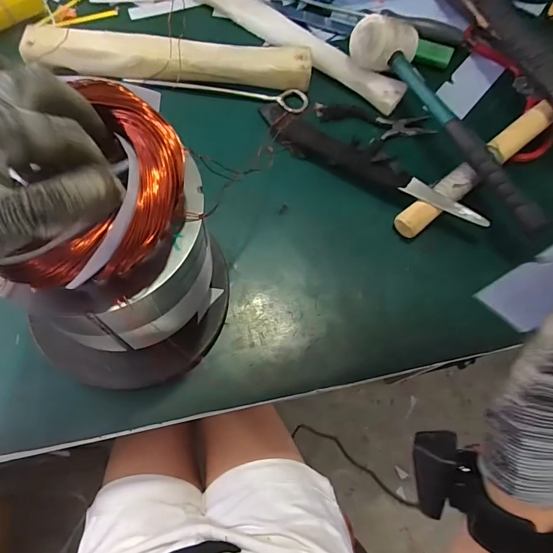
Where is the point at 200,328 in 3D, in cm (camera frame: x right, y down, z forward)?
(-7.4, 5.2, 37.1)

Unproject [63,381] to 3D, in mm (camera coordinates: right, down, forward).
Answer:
(-215, 107, 369)

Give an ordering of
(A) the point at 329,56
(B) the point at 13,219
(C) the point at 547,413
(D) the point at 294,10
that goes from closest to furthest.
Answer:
(B) the point at 13,219, (C) the point at 547,413, (A) the point at 329,56, (D) the point at 294,10

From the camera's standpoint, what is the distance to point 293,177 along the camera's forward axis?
0.46 metres

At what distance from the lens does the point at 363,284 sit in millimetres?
416

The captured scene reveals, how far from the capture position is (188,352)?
0.36 metres

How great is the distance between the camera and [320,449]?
104.5 centimetres

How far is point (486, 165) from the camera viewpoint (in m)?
0.41

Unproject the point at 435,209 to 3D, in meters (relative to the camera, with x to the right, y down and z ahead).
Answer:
(0.157, -0.063, 0.431)

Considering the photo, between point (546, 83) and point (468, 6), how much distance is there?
0.488ft

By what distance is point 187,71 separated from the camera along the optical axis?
0.49 metres

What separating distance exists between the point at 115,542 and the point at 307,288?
384 mm

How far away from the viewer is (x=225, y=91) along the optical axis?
49.9cm

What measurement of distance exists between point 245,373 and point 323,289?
11.7cm

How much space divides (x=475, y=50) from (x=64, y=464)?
108.2 cm

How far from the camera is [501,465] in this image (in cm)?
25.4

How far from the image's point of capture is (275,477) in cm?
48.4

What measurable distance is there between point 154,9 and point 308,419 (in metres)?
0.99

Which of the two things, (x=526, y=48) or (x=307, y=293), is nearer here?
(x=307, y=293)

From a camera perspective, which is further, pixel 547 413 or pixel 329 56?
pixel 329 56

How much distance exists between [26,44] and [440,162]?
487 millimetres

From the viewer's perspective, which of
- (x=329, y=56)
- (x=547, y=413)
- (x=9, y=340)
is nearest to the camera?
(x=547, y=413)

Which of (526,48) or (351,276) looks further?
(526,48)
